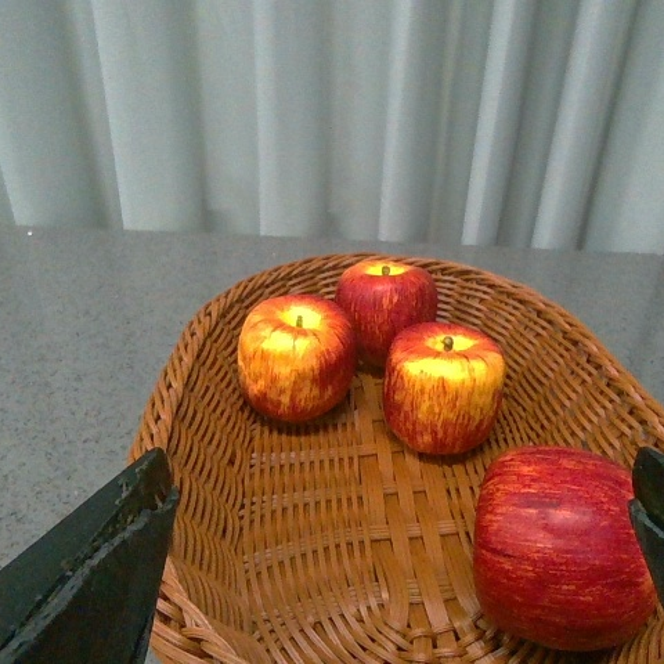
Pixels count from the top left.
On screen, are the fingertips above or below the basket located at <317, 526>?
The fingertips appear above the basket located at <317, 526> in the photo.

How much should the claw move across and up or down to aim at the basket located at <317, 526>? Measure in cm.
Move 2.1cm to the left and 13.8cm down.

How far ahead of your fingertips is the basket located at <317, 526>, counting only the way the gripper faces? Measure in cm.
About 10.6cm along the axis.

